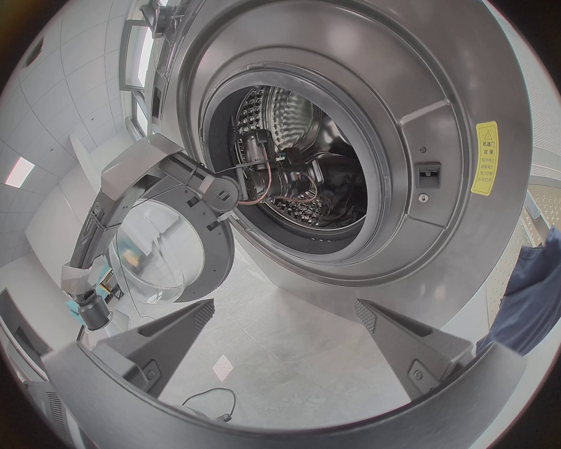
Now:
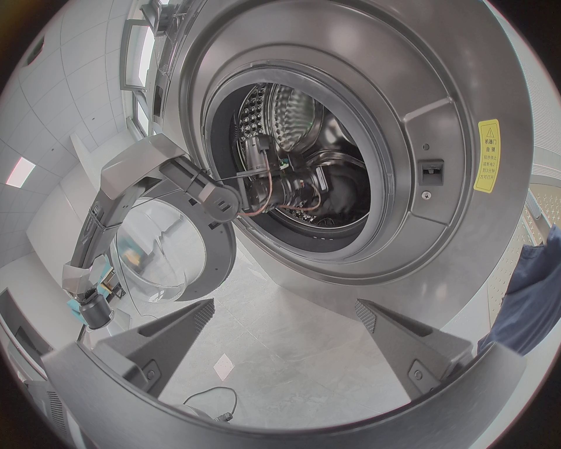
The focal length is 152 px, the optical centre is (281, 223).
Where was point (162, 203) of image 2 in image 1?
[160, 204]
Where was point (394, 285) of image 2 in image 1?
[392, 287]
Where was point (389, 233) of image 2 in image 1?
[386, 235]
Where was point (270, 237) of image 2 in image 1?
[268, 238]
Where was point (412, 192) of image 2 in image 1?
[408, 195]
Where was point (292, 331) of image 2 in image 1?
[291, 332]
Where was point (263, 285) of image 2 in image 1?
[262, 286]
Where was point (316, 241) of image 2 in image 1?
[314, 243]
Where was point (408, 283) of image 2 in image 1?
[405, 285]
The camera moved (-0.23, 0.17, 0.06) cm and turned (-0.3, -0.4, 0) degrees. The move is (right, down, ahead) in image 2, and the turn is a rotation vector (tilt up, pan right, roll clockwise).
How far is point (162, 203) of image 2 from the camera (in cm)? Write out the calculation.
In image 1: (160, 204)
Lens distortion: too large to triangulate
Estimated depth ≈ 30.4 cm
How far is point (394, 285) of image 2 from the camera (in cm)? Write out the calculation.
In image 1: (392, 287)
Lens distortion: too large to triangulate
Estimated depth ≈ 18.7 cm
